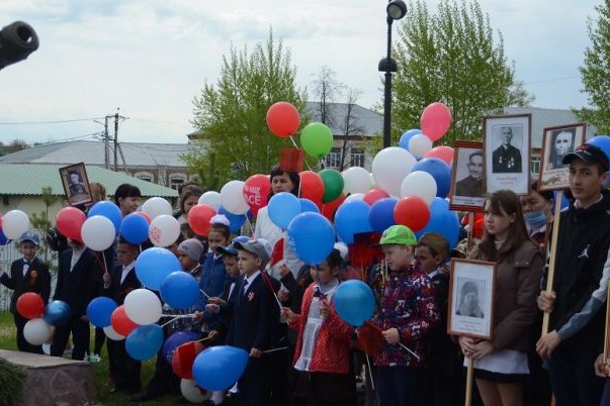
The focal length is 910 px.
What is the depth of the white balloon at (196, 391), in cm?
913.3
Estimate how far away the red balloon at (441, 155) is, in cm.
893.8
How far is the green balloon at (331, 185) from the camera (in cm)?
937.5
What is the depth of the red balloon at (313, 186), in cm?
898.4
